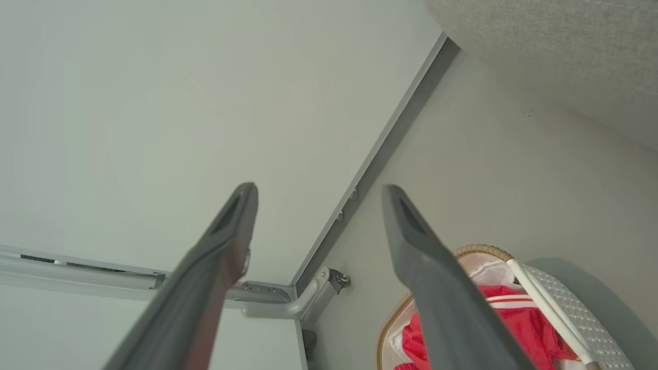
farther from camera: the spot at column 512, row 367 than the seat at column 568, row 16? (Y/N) N
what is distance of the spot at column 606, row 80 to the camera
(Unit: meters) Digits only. 0.208
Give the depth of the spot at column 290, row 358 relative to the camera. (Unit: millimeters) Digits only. 847
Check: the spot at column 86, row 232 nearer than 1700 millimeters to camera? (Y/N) Y
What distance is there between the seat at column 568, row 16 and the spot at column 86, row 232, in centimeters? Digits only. 97.8
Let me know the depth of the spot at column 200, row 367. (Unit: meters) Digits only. 0.068
